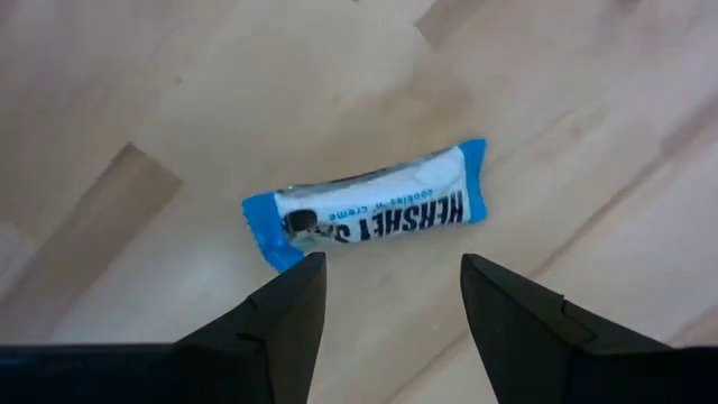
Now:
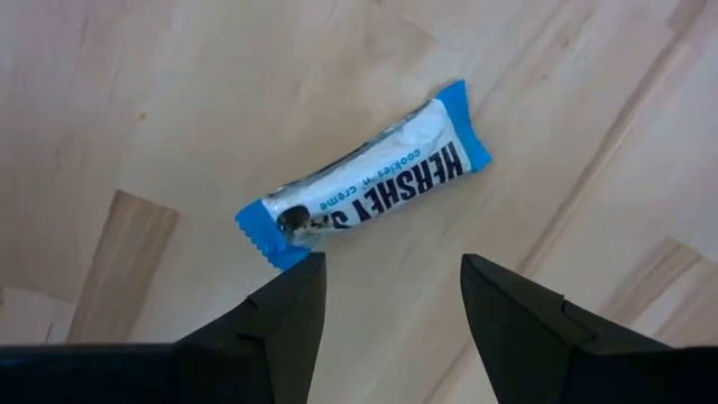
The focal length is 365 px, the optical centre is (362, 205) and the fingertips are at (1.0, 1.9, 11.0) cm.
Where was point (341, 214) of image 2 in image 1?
[346, 228]
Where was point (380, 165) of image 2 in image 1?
[394, 194]
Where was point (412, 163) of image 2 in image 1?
[423, 200]
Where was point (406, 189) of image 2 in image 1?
[409, 221]
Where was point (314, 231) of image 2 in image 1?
[315, 238]
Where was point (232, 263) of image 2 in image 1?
[220, 244]
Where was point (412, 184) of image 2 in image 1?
[416, 219]
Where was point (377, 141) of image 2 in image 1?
[394, 170]
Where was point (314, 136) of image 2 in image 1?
[339, 148]
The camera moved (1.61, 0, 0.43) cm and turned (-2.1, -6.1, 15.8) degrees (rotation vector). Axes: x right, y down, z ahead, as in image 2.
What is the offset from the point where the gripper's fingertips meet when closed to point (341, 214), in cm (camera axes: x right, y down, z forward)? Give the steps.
Match in image 1: (346, 228)
Lens distortion: small
With the camera's turn undone = (346, 228) rotated by (2.1, 6.1, -15.8) degrees = (389, 213)
Shift in x = 389 - 341 = 48 px
Pixels from centre = 389 - 362 = 27 px
Depth = (focal length × move right - pixels from centre × move ahead) / shift = (365 × 1.61 - 27 × 0.43) / 48 = (587.65 - 11.61) / 48 = 576.04 / 48 = 12.0 cm
Right of the camera = (x - centre x) × depth / focal length = (341 - 362) × 12.0 / 365 = -0.7 cm
Down from the camera = (y - centre y) × depth / focal length = (214 - 205) × 12.0 / 365 = 0.3 cm
From the fingertips = (right, down, depth) - fingertips = (-0.7, 0.3, 12.0) - (1.0, 1.9, 11.0) = (-1.7, -1.6, 1.0) cm
Between the fingers? no
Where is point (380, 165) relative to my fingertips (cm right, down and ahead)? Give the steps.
Match in image 1: (394, 194)
Lens distortion: small
With the camera's turn undone = (394, 194) rotated by (2.1, 6.1, -15.8) degrees = (427, 167)
Shift in x = 427 - 380 = 47 px
Pixels from centre = 427 - 362 = 65 px
Depth = (focal length × move right - pixels from centre × move ahead) / shift = (365 × 1.61 - 65 × 0.43) / 47 = (587.65 - 27.95) / 47 = 559.7 / 47 = 11.9 cm
Right of the camera = (x - centre x) × depth / focal length = (380 - 362) × 11.9 / 365 = 0.6 cm
Down from the camera = (y - centre y) × depth / focal length = (165 - 205) × 11.9 / 365 = -1.3 cm
From the fingertips = (right, down, depth) - fingertips = (0.6, -1.3, 11.9) - (1.0, 1.9, 11.0) = (-0.4, -3.2, 0.9) cm
Between the fingers? no
